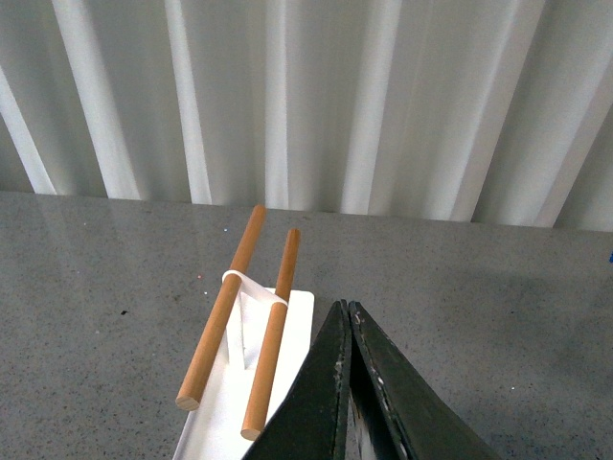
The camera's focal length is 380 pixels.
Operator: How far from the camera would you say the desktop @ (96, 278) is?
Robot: Around 20.5 inches.
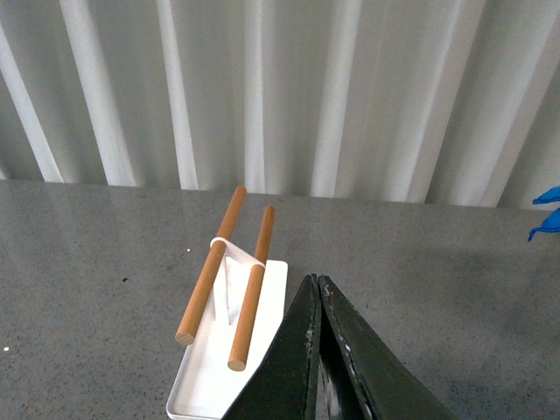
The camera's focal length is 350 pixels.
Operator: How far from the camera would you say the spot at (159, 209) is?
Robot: Around 26.5 inches.
